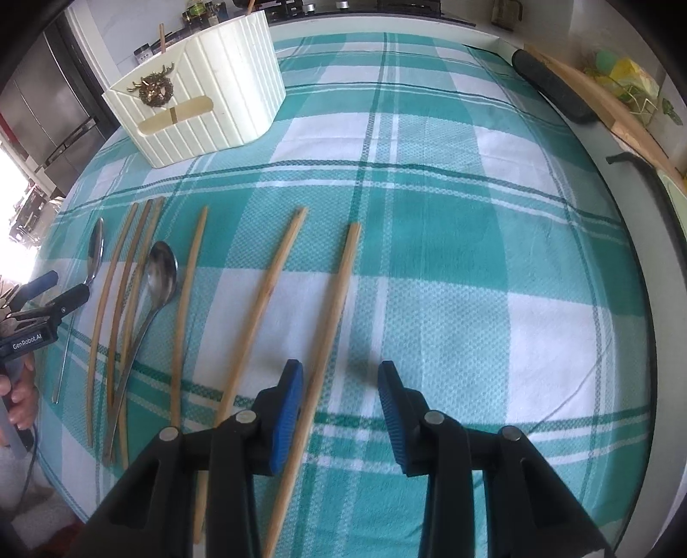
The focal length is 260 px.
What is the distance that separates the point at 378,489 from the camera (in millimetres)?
104

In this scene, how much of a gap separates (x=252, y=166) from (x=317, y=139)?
6.1cm

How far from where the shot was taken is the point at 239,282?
6.12 inches

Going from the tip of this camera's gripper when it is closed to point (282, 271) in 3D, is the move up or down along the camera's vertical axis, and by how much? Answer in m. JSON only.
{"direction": "up", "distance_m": 0.051}

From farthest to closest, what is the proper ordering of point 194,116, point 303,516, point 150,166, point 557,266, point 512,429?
point 150,166 > point 194,116 > point 557,266 > point 303,516 > point 512,429

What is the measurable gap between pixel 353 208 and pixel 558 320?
0.507 feet

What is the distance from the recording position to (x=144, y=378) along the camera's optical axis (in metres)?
0.137

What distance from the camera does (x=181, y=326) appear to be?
145 millimetres

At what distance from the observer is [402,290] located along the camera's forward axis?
0.142m

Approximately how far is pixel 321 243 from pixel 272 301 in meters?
0.046

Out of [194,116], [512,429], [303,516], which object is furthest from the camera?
[194,116]

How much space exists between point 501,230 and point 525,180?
7.2cm

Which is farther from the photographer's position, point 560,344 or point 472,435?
point 560,344

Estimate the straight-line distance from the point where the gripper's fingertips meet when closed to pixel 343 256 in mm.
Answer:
65

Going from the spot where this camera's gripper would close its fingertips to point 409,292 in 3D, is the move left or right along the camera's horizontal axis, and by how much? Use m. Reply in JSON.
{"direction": "right", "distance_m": 0.037}

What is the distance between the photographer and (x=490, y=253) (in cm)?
14.4

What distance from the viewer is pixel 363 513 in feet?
0.327

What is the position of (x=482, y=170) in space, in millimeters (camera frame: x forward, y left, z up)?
(171, -115, 102)

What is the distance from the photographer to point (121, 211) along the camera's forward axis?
0.209 m

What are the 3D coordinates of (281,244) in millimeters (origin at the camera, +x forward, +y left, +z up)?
(156, 35, 32)

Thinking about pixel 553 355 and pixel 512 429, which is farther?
pixel 553 355

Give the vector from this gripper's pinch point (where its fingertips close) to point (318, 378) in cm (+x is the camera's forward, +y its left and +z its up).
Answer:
(0.0, 1.1, -0.5)

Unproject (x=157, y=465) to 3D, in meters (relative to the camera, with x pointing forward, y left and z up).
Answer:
(0.051, 0.053, -0.049)

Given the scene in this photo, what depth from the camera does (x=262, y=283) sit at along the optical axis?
0.153 meters

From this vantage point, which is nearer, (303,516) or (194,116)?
(303,516)

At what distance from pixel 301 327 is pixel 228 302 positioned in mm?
50

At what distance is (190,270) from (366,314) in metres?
0.119
